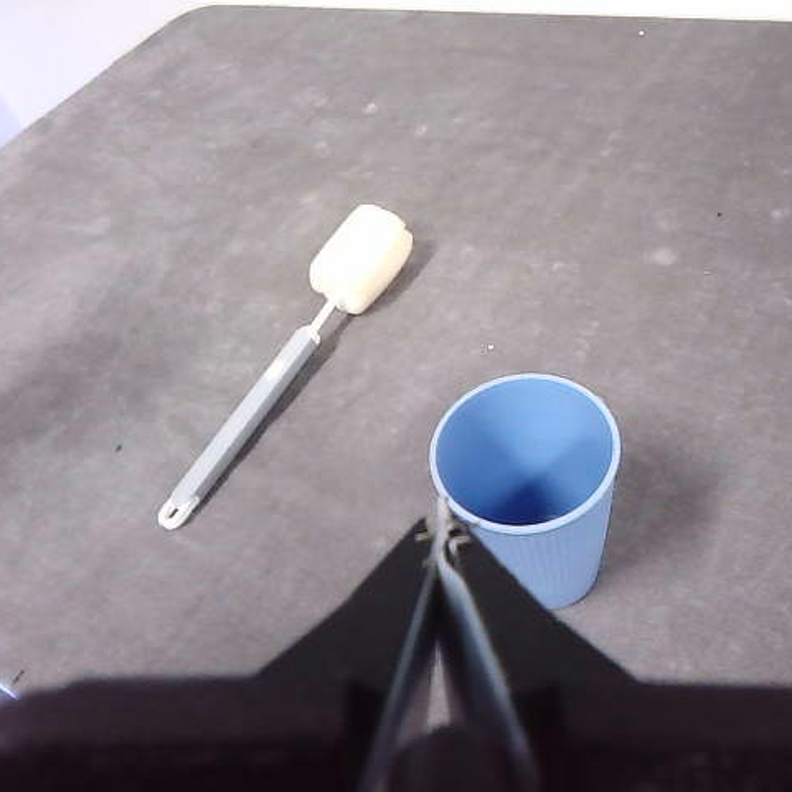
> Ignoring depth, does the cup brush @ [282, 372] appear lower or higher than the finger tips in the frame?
higher
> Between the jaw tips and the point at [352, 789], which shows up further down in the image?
the point at [352, 789]
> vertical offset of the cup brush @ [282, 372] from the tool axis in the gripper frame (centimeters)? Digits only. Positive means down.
10.1
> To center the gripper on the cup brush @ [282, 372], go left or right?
left
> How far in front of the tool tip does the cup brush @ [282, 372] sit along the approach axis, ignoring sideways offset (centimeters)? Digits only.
37.3
